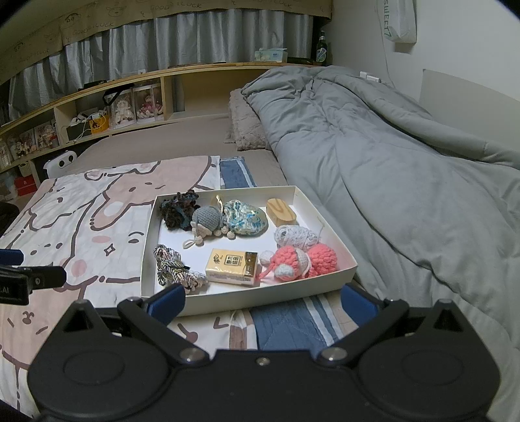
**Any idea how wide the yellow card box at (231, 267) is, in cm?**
7.6 cm

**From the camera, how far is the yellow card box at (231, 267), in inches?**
14.0 in

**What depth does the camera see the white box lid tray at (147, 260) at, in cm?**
34.4 cm

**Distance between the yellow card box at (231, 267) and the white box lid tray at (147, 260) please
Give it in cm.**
13.5 cm

